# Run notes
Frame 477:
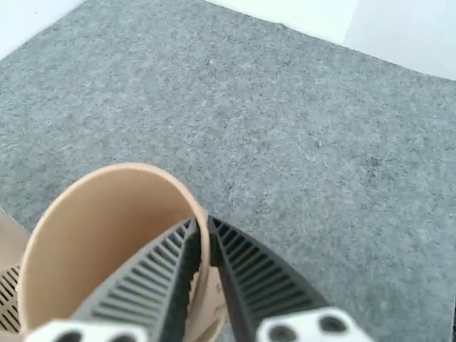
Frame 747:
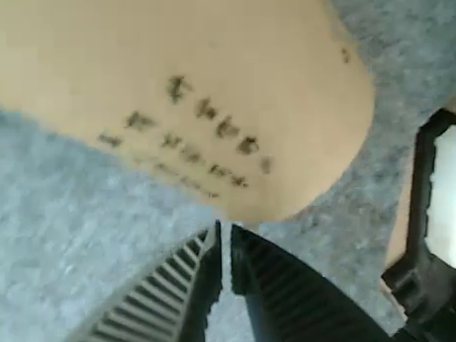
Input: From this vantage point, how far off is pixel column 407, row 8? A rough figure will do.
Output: 147 millimeters
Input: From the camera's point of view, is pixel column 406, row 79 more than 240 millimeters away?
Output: No
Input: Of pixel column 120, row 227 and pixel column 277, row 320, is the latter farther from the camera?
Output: No
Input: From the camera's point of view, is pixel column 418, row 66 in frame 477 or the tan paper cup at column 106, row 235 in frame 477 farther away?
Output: Pixel column 418, row 66 in frame 477
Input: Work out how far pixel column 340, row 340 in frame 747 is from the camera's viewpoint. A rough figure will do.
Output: 82 millimeters
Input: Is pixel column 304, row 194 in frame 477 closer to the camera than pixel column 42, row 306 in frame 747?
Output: No
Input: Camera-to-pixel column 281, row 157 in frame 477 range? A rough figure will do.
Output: 374 millimeters
